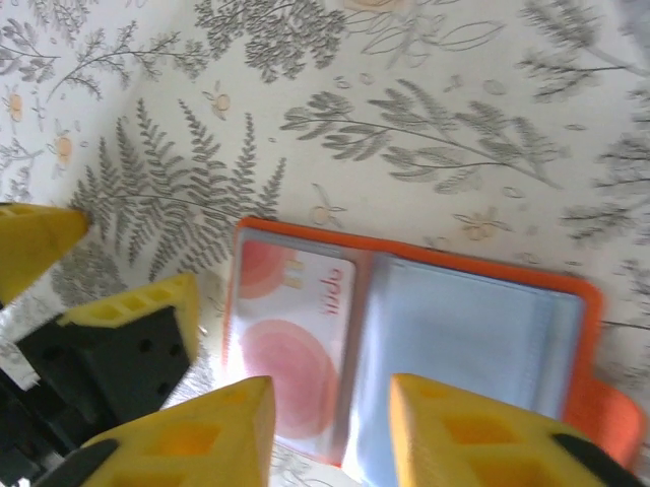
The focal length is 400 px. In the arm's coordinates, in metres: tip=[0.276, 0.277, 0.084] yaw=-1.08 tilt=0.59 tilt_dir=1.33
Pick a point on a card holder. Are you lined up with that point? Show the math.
Card holder: at (430, 308)
Where the gripper would land: (404, 329)
Error right in the picture ≈ 0.009 m
Error up in the picture ≈ 0.009 m
Picture right, in the arm's axes = (cos(yaw), sin(yaw)) = (cos(-1.08), sin(-1.08)) = (0.471, -0.882)
Picture up, in the arm's axes = (-sin(yaw), cos(yaw)) = (0.882, 0.471)
Move = error right * picture right + error up * picture up = 0.009 * (0.471, -0.882) + 0.009 * (0.882, 0.471) = (0.012, -0.004) m
New position = tip + move = (0.276, 0.277) + (0.012, -0.004) = (0.288, 0.273) m
Length of the move = sqrt(0.012^2 + (-0.004)^2) = 0.013 m
Lined up (within 0.02 m)? 0.013 < 0.02, so yes
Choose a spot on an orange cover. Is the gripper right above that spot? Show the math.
Orange cover: at (601, 411)
Where the gripper would land: (404, 329)
Error right in the picture ≈ 0.064 m
Error up in the picture ≈ -0.024 m
Picture right, in the arm's axes = (cos(yaw), sin(yaw)) = (cos(-1.08), sin(-1.08)) = (0.471, -0.882)
Picture up, in the arm's axes = (-sin(yaw), cos(yaw)) = (0.882, 0.471)
Move = error right * picture right + error up * picture up = 0.064 * (0.471, -0.882) + (-0.024) * (0.882, 0.471) = (0.009, -0.068) m
New position = tip + move = (0.276, 0.277) + (0.009, -0.068) = (0.285, 0.209) m
Length of the move = sqrt(0.009^2 + (-0.068)^2) = 0.069 m
Lined up (within 0.02 m)? 0.069 >= 0.02, so no
